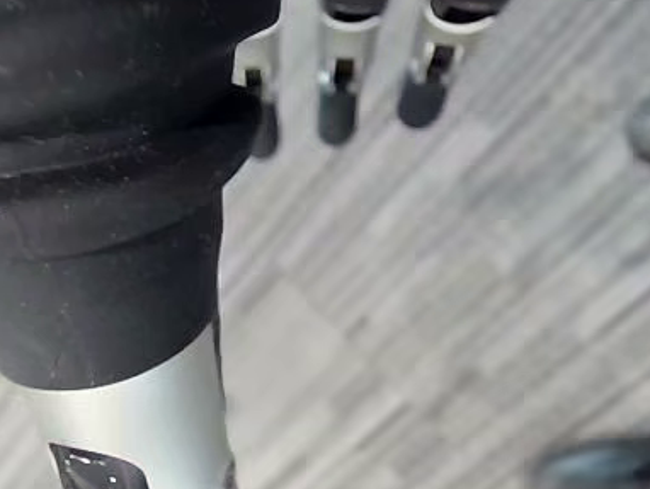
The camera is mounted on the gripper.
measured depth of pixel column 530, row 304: 51.0 centimetres
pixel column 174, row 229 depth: 6.6 centimetres
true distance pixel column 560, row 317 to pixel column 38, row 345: 51.3 centimetres
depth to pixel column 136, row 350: 7.0 centimetres
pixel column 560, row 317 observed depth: 50.4 centimetres
